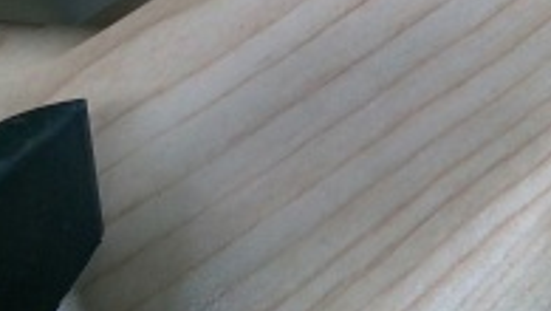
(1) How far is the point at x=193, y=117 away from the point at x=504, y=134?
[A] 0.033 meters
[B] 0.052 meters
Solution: [B]
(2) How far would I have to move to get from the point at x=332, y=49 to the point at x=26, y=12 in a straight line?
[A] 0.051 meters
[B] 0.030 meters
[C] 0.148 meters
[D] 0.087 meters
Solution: [A]
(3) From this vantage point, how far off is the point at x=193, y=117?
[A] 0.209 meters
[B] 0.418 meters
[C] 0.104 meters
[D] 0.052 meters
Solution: [C]
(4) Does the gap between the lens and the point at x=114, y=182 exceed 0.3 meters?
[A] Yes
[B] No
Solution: [B]
